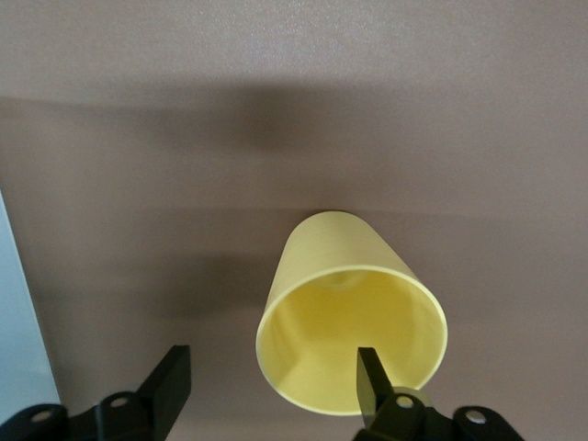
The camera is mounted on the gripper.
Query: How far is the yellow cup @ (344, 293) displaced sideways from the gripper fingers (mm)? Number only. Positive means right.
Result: 40
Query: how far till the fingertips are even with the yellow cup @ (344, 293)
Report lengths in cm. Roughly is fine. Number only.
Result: 6
